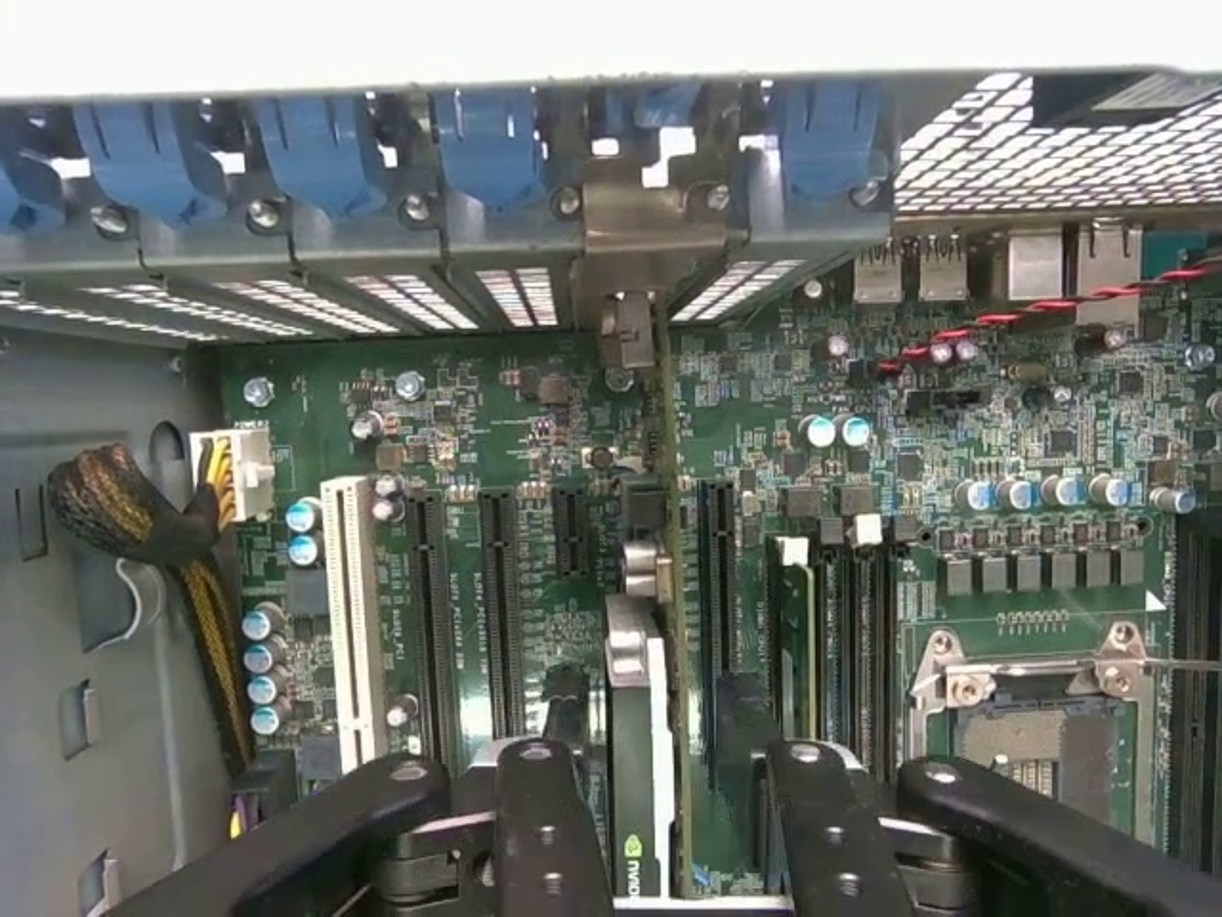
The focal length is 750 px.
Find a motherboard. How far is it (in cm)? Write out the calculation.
Location: (919, 549)
Edge pixels: (242, 631), (1175, 557)
Size in the image = sqrt((1175 - 242)**2 + (631 - 557)**2) = 936 px
Physical size ~ 27.1 cm
Distance from the camera = focal length * physical size / size in the image = 750 * 27.1 / 936 = 21.7 cm
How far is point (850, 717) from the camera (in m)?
0.22
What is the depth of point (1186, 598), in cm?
22.2
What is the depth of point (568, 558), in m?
0.21
